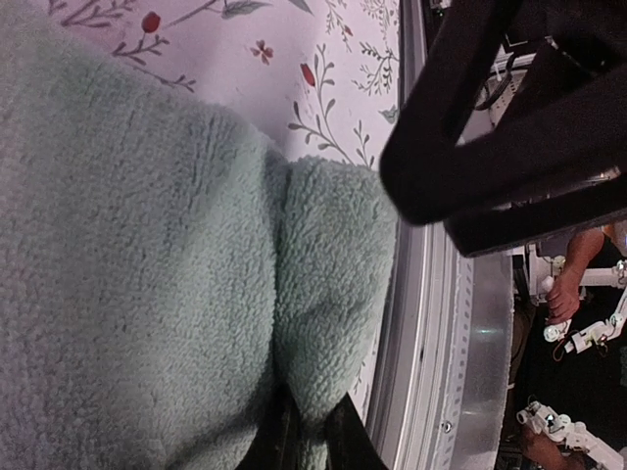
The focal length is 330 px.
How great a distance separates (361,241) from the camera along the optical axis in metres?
0.083

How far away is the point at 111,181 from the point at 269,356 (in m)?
0.057

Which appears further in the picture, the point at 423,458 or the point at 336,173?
the point at 423,458

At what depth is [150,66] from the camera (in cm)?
7.6

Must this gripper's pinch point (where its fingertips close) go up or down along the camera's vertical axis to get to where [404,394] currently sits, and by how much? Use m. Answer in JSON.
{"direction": "down", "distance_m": 0.044}

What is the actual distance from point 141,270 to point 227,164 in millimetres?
31

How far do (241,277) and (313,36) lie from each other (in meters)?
0.118

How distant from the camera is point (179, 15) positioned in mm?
83

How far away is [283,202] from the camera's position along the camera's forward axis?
87 mm

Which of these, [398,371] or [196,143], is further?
[398,371]

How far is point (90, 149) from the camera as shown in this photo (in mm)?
53

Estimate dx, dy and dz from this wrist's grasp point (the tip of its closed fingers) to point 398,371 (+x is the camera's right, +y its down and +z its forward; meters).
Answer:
(0.051, 0.032, 0.087)

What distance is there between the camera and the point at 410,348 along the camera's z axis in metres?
0.184

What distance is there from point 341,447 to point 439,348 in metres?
0.176

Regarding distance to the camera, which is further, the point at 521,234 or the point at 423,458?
the point at 423,458

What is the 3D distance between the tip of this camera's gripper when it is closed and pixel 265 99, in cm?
10.0

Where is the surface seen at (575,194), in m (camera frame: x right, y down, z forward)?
(0.073, -0.010, 0.072)

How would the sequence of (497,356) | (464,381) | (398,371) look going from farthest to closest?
(497,356)
(464,381)
(398,371)

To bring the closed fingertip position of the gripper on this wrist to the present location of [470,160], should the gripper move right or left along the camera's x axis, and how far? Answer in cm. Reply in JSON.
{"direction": "right", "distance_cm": 2.5}

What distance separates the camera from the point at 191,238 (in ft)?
0.226

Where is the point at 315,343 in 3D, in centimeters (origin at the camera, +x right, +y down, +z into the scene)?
(0.1, 2.8, 7.8)

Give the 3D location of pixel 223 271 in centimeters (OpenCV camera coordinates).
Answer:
(-2.0, 0.9, 7.4)

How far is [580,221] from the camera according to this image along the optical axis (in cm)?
7.0

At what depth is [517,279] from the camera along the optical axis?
0.667m

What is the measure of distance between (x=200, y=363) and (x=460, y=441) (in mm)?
309

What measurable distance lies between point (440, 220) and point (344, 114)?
108 mm

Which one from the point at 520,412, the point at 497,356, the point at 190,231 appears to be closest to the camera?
the point at 190,231
